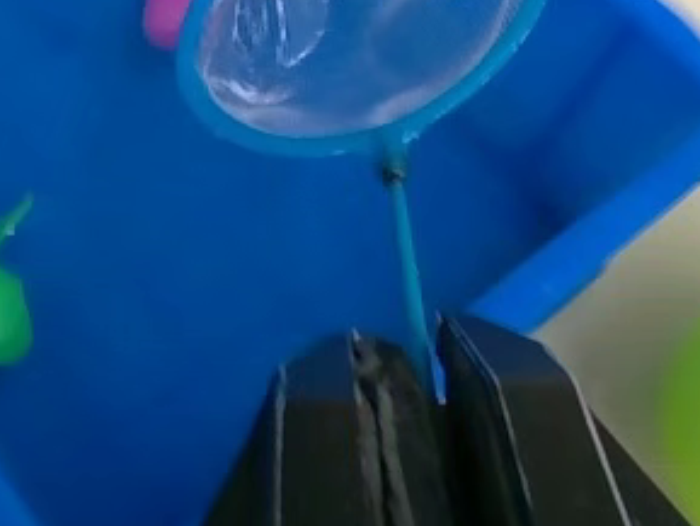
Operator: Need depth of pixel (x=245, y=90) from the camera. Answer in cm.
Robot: The depth is 18.4 centimeters.
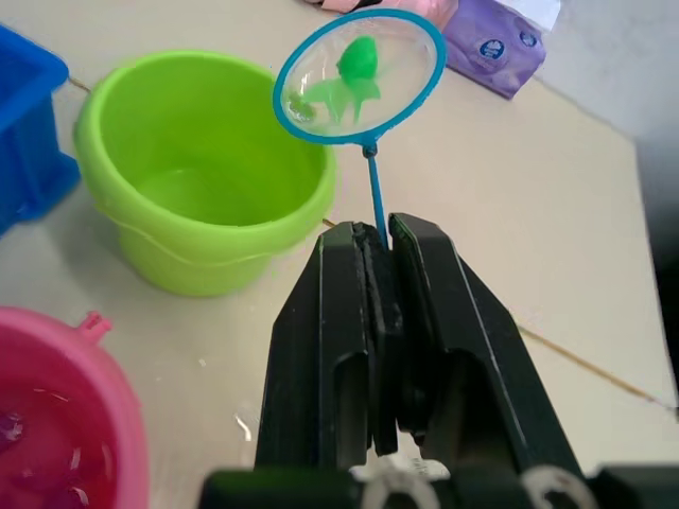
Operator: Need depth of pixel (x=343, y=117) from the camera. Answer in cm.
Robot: The depth is 16.9 centimeters.
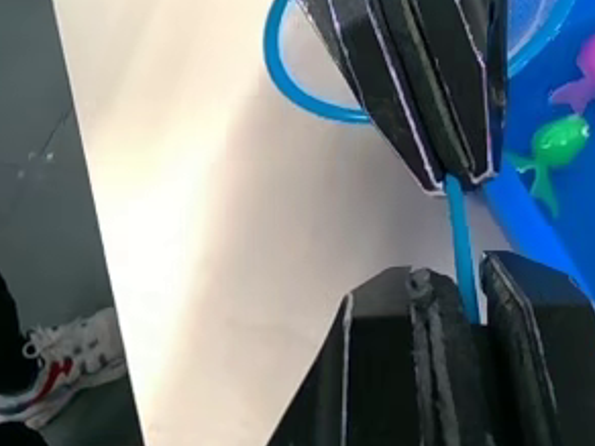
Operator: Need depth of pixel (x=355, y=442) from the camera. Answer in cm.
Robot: The depth is 6.2 centimeters.
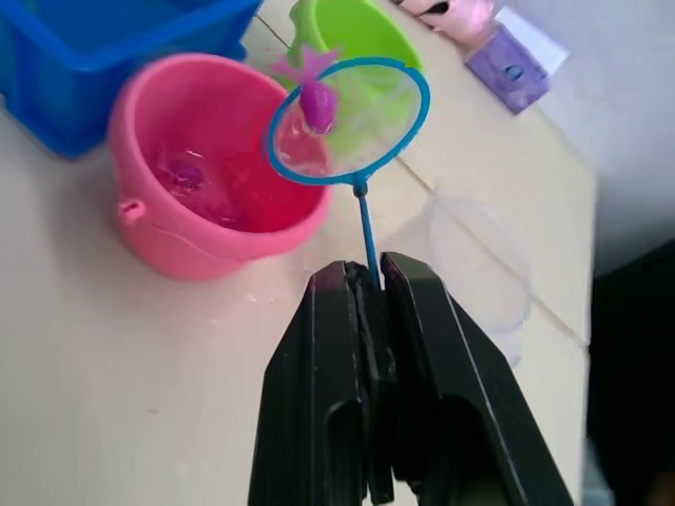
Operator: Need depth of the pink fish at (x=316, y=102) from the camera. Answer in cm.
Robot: The depth is 18.0 centimeters.
